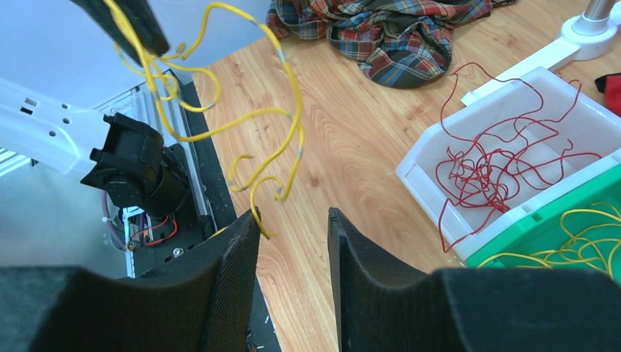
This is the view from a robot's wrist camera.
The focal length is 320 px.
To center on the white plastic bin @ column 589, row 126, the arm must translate right.
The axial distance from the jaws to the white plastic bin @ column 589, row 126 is 14.7 centimeters.
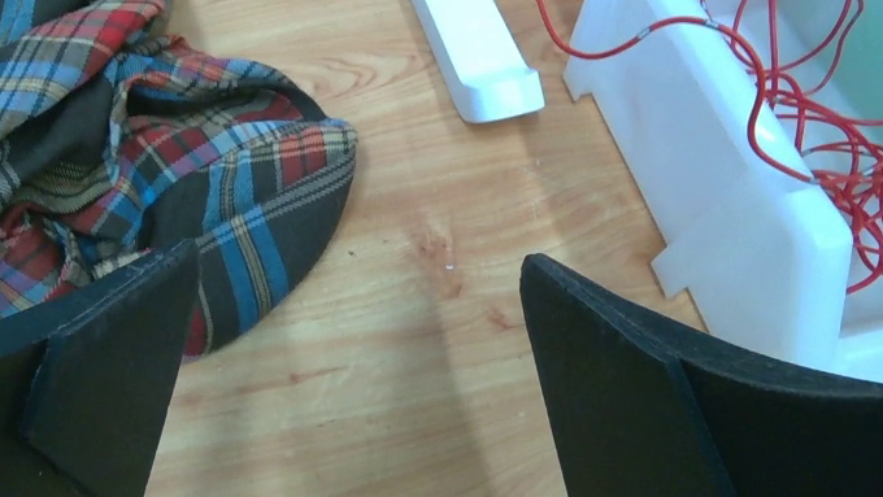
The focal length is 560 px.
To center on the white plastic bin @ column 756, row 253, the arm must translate right.
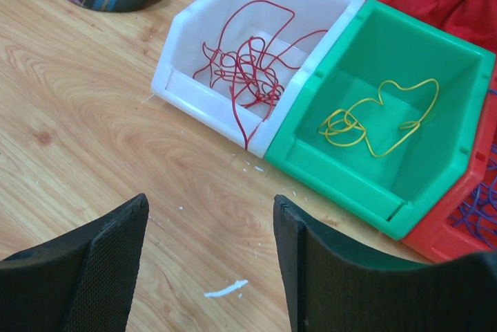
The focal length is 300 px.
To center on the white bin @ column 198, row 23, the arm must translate left.
